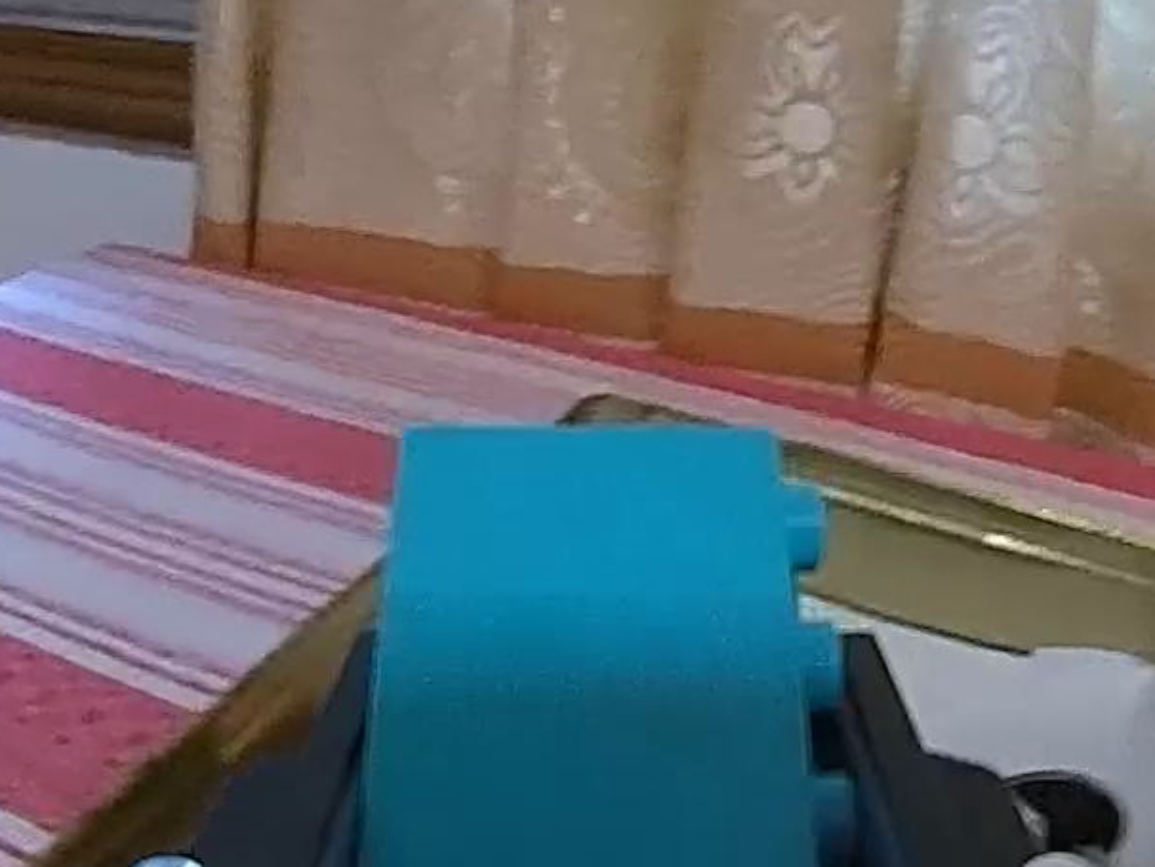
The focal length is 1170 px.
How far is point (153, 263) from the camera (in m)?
0.553
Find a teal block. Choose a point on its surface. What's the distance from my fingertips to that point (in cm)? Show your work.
Where the fingertips would meet: at (610, 674), depth ≈ 13.1 cm
Teal block: at (587, 776), depth ≈ 9.3 cm
Forward = object depth - fingertip depth = 9.3 - 13.1 = -3.8 cm
Right of the fingertips ≈ -0.2 cm
Down from the fingertips ≈ -0.1 cm
Distance = √(forward² + right² + down²) = √((-3.8)² + (-0.2)² + (-0.1)²) = 3.8 cm
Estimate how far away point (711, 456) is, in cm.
11.4
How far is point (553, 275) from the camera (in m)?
0.544
